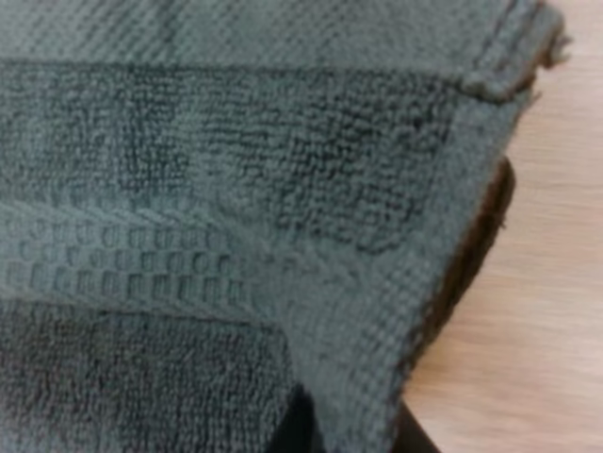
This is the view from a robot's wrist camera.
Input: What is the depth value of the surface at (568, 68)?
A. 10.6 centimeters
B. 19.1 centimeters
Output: B
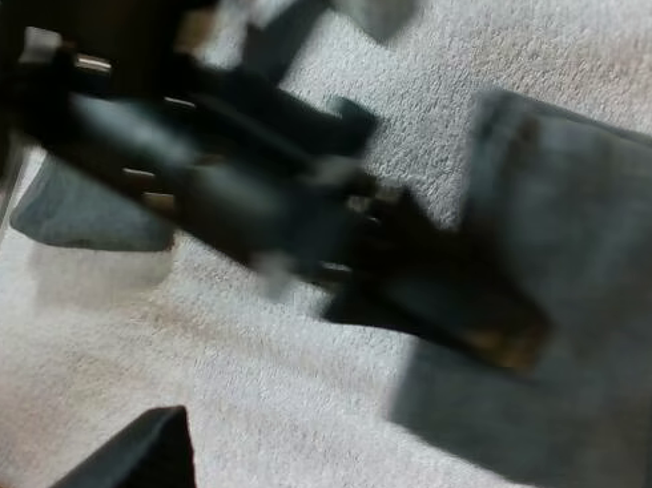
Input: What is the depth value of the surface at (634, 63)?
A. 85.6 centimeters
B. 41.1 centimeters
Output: B
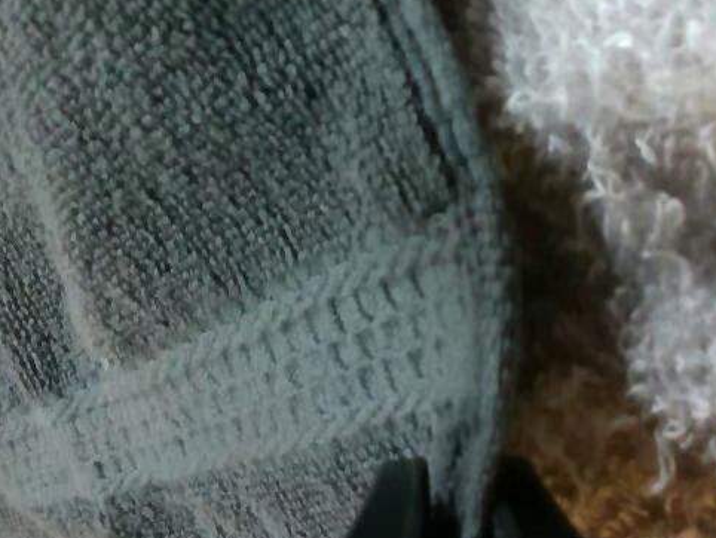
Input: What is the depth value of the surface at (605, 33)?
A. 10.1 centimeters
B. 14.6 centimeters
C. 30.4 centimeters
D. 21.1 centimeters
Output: A
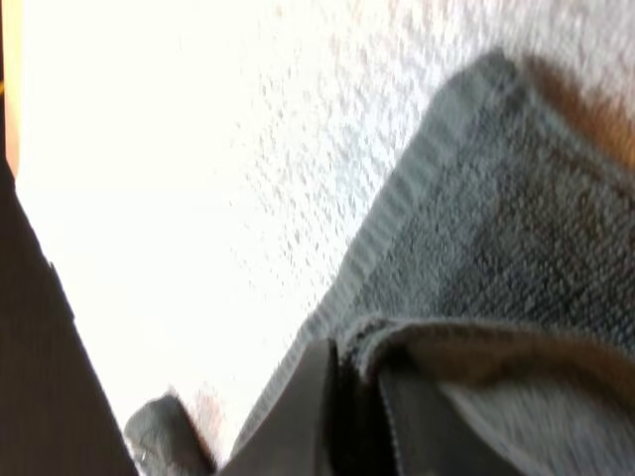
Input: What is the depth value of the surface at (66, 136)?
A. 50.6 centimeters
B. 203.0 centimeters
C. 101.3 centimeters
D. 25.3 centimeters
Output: A
